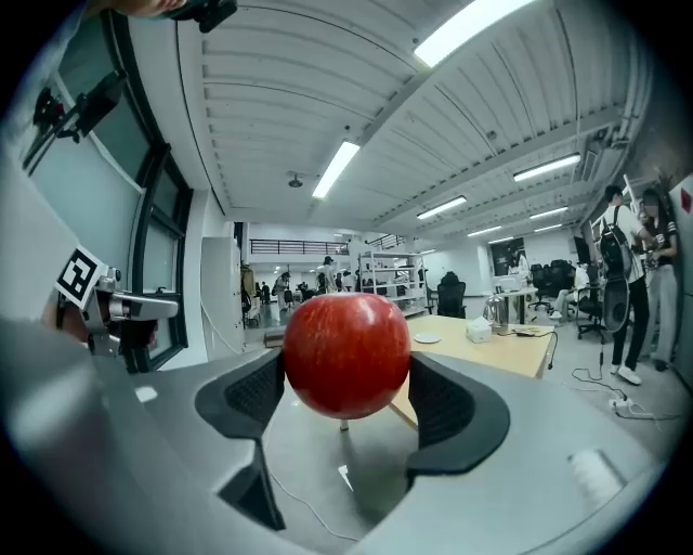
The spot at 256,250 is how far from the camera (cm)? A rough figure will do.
Approx. 554 centimeters

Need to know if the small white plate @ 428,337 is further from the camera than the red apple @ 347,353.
Yes

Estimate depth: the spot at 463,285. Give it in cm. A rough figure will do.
Approx. 236 centimeters

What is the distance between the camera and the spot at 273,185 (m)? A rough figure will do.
Approx. 2.49 meters

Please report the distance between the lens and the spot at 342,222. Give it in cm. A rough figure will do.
Approx. 421 centimeters

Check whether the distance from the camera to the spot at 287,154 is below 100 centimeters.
No

